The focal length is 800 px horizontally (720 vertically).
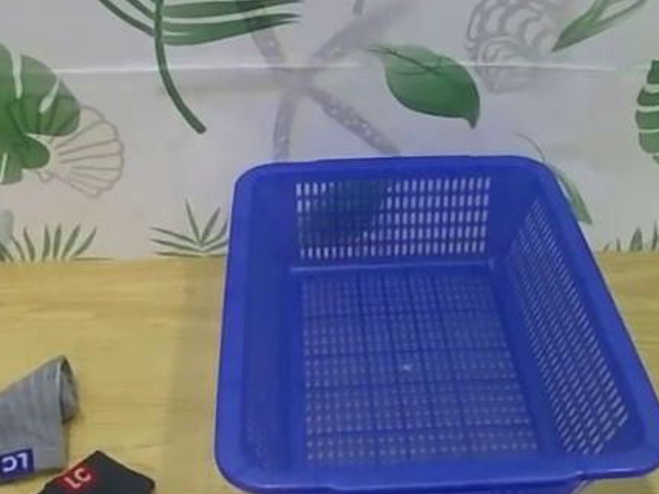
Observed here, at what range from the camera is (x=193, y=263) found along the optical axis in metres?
0.75

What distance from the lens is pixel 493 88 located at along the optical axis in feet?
2.13

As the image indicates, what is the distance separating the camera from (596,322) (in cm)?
53.8

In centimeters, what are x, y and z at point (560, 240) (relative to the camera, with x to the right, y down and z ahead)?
(18.0, -0.6, 61.4)

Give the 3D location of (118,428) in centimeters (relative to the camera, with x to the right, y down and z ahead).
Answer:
(-15.6, 14.9, 59.3)

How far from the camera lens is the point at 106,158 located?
2.245 ft

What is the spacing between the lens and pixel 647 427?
1.510ft

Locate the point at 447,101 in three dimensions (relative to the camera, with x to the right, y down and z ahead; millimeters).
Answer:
(98, -131, 659)

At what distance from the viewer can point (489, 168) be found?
68.4 cm

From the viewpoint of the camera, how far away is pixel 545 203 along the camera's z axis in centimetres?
64.4

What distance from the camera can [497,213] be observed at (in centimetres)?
70.2

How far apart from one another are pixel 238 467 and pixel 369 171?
0.34 m

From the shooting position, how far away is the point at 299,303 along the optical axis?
698mm
